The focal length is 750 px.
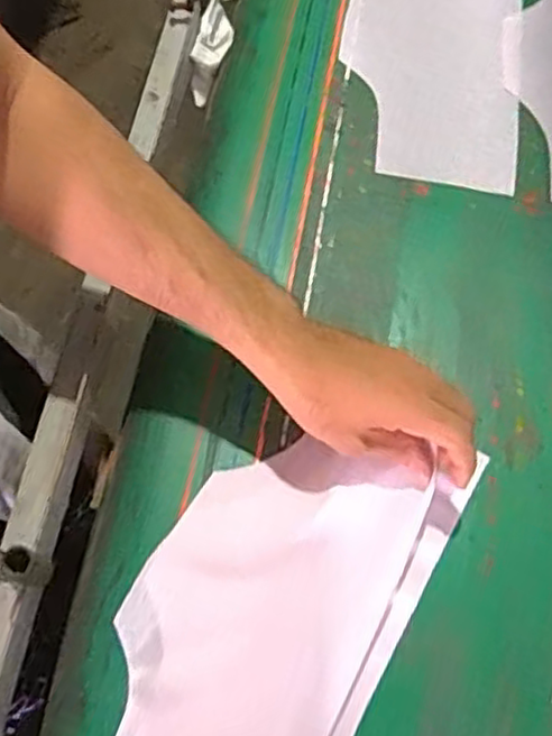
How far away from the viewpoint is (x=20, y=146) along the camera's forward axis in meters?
0.424

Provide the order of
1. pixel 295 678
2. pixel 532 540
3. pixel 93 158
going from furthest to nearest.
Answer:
pixel 532 540 → pixel 295 678 → pixel 93 158

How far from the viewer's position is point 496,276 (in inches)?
24.00

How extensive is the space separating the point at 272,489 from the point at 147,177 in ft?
0.767

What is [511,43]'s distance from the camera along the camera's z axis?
0.690 metres

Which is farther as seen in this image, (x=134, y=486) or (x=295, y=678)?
(x=134, y=486)

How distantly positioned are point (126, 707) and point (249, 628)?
9.3cm

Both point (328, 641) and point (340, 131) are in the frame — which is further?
point (340, 131)

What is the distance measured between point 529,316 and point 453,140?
17.7cm

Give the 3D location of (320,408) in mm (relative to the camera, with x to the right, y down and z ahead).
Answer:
(28, 25, 484)

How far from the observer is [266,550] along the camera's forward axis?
1.726 ft

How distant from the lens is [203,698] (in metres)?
0.500

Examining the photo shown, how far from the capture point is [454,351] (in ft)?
1.938

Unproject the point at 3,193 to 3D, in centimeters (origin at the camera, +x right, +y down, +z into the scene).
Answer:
(-16.3, -10.5, 44.5)

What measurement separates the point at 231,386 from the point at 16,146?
0.246 metres

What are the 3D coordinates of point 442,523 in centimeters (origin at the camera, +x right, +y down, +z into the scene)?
(11.8, 10.8, 54.4)

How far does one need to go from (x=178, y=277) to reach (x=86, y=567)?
9.12 inches

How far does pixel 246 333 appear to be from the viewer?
476 mm

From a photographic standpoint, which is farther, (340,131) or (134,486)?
(340,131)

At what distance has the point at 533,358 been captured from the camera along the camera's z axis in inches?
22.95

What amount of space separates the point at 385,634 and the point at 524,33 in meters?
0.552

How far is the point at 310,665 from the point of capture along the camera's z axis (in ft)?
1.624

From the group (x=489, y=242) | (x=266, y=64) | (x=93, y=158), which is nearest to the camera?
(x=93, y=158)
